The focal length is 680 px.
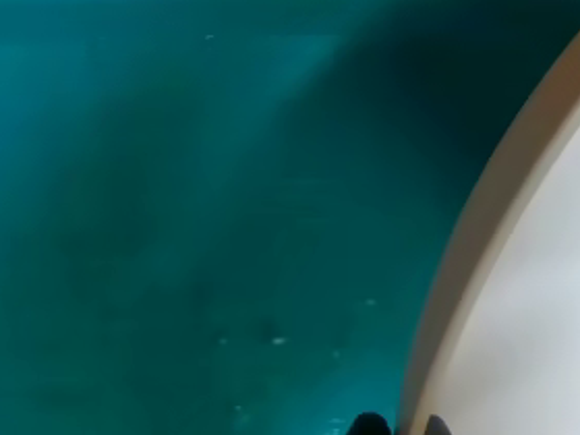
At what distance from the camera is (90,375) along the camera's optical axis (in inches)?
8.90

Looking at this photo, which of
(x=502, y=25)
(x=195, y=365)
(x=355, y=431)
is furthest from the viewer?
(x=195, y=365)

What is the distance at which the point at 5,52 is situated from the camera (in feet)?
0.67

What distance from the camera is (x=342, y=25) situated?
7.87 inches

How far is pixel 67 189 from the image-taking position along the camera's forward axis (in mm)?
214

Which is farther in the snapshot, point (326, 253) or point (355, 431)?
point (326, 253)

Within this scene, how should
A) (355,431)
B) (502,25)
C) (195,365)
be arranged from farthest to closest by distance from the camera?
(195,365)
(502,25)
(355,431)

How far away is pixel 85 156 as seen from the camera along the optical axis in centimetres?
21.1

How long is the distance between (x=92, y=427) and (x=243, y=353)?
0.05 m

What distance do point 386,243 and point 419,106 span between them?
4.5 centimetres

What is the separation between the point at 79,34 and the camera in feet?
0.66

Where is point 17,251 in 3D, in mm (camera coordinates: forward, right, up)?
(218, -81, -10)

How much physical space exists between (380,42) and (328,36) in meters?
0.02

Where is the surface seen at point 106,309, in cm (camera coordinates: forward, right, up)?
(22.1, -5.6, -2.9)

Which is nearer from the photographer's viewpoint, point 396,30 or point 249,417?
point 396,30

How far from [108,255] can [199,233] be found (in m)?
0.03

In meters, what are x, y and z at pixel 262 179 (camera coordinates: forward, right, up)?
(0.212, -0.008, 0.012)

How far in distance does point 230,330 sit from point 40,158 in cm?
7.7

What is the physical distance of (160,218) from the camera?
0.21 meters

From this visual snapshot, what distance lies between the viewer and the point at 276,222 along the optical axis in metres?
0.21

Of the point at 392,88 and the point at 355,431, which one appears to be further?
the point at 392,88

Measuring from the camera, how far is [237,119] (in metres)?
0.21

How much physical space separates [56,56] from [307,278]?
98mm
